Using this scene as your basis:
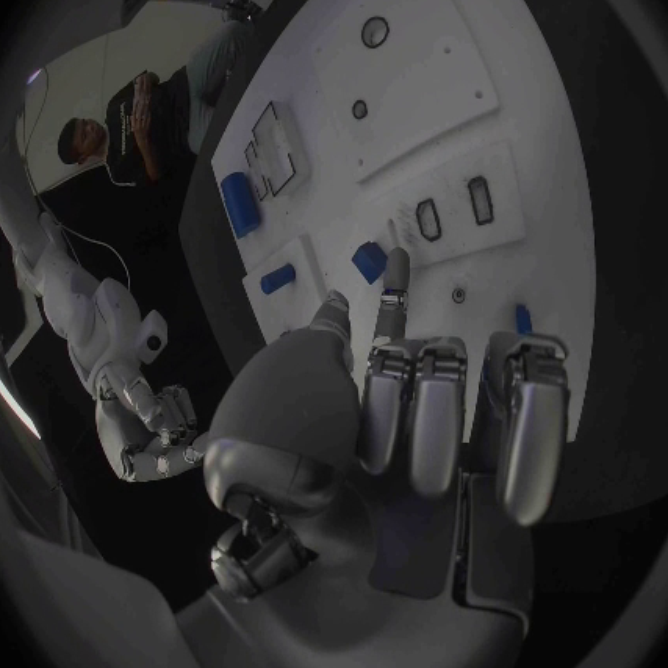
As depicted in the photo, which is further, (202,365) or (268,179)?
(202,365)

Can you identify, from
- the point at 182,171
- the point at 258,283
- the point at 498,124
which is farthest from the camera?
the point at 182,171

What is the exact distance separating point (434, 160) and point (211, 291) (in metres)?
0.45

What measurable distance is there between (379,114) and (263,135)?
4.48 inches

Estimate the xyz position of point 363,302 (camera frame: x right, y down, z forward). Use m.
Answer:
(0.027, -0.023, 0.191)

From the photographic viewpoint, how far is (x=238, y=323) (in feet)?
1.23

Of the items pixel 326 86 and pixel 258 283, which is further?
pixel 258 283

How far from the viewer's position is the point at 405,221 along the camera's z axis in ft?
0.43

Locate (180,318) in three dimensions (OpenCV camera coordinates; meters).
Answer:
(-0.778, -0.053, 0.925)

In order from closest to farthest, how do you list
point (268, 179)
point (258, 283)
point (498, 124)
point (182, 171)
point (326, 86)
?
point (498, 124)
point (326, 86)
point (268, 179)
point (258, 283)
point (182, 171)

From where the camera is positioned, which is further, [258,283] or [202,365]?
[202,365]

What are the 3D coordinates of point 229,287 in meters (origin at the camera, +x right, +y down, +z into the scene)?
(-0.186, -0.064, 0.348)

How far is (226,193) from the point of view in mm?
202

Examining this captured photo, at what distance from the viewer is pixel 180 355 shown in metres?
0.94

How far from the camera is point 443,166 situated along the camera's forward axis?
101mm

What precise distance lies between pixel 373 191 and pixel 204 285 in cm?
43.6

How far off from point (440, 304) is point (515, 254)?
63mm

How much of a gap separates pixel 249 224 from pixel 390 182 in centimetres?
16.1

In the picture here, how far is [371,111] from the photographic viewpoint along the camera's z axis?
0.11 metres

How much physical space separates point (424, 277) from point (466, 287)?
0.105 feet

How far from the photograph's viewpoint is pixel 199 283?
0.45 meters

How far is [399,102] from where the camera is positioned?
0.10 metres

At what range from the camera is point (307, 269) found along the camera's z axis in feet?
0.66
